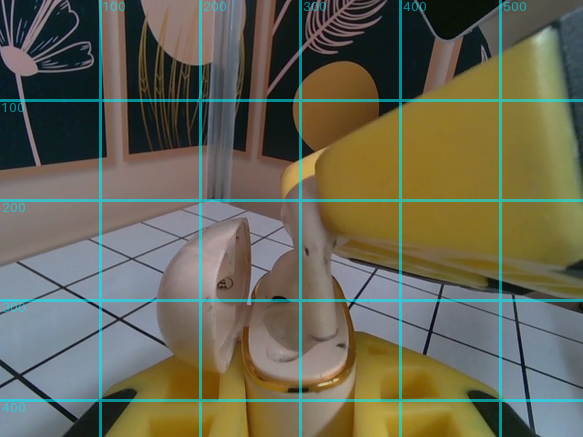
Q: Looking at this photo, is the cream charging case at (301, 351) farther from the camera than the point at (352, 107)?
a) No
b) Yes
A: a
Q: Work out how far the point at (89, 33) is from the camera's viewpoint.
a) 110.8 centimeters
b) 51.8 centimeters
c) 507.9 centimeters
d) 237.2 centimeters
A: b
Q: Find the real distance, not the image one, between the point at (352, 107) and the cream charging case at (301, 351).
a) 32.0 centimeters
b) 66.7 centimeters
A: b
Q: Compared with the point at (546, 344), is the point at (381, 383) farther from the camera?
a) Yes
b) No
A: b
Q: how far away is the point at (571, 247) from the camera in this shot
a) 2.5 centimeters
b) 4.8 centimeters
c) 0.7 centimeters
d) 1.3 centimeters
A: b
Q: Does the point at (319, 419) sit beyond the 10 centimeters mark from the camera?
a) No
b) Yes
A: a
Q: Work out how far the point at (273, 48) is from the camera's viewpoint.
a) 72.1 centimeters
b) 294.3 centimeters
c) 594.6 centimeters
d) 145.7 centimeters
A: a
